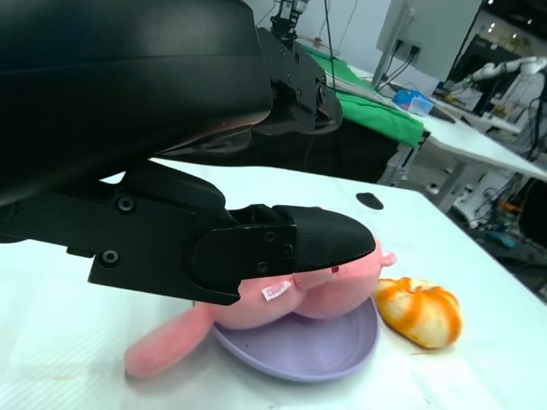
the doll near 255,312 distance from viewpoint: 266 millimeters.
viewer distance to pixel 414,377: 353 millimeters.
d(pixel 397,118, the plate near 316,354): 829 millimeters.
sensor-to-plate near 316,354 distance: 332 millimeters.
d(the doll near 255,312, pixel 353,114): 792 millimeters.
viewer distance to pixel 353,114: 945 millimeters.
